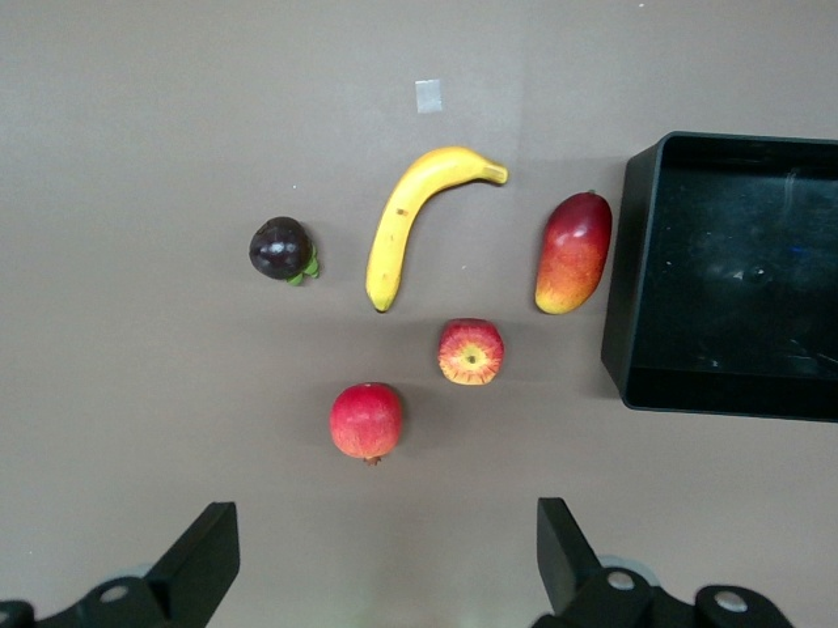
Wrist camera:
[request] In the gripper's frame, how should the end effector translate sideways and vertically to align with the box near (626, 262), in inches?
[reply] Right 7.9 inches; up 3.5 inches
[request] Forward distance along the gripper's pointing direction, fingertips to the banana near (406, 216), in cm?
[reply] 34.2 centimetres
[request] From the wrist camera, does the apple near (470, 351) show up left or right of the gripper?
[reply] Right
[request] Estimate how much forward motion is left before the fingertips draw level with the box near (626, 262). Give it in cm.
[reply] 31.9 centimetres
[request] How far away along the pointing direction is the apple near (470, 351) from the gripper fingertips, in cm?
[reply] 33.1 centimetres
